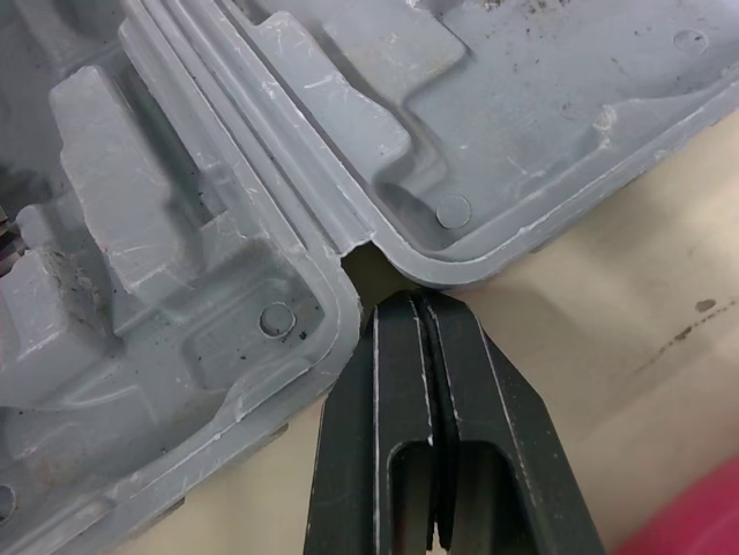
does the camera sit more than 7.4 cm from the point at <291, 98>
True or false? True.
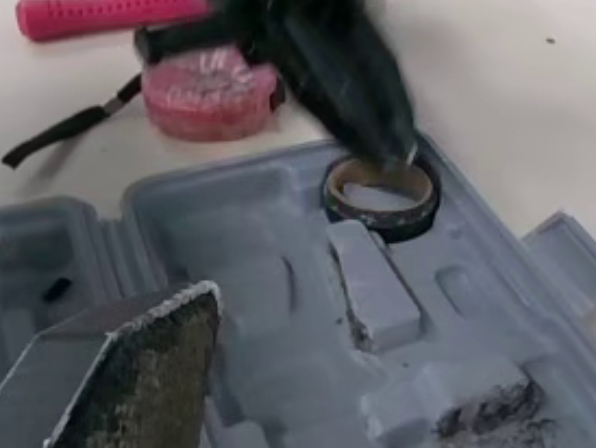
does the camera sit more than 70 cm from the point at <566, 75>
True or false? False.
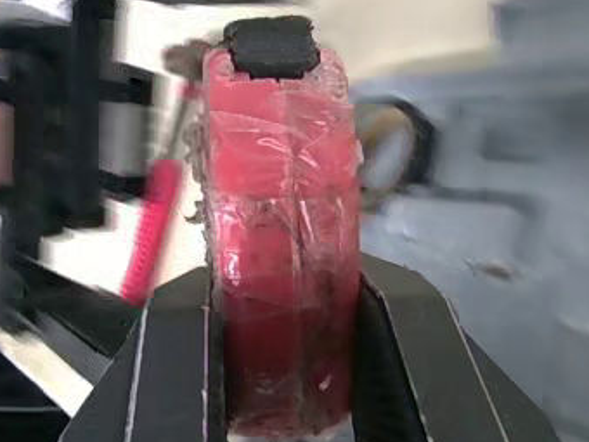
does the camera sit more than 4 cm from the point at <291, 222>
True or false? True.
